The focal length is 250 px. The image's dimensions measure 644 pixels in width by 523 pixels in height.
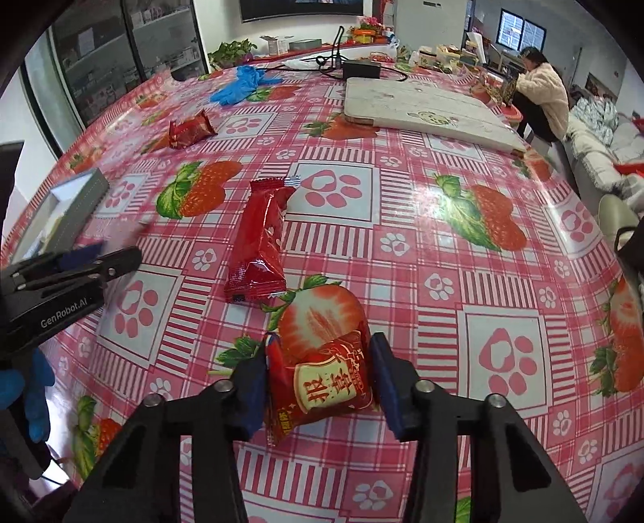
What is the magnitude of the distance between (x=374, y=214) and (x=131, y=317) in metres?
0.188

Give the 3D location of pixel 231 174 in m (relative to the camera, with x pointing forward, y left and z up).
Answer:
(0.197, 0.083, 0.090)

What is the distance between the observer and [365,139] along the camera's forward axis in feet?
0.721

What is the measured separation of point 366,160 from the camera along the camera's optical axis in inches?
7.80

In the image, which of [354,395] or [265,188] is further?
[265,188]

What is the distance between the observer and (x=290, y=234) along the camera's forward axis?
0.161 meters

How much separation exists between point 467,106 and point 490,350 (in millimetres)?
363

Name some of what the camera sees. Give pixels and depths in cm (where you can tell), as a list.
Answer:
- seated person [541,93]
- yellow label [322,386]: 9.2 cm
- white board [423,110]: 24.3 cm
- long red snack bar [259,241]: 13.3 cm

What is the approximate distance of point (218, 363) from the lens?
12.1 cm

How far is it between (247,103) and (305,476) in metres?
0.416

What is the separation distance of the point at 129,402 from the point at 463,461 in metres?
0.197

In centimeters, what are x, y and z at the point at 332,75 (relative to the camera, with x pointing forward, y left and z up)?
(35.0, -1.5, 37.0)

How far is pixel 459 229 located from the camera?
15.9 cm

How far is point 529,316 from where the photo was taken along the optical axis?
0.123 m

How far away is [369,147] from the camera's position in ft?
0.696

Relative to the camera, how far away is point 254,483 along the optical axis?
8.8 cm

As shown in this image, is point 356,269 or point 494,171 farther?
point 494,171

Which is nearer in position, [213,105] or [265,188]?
[265,188]
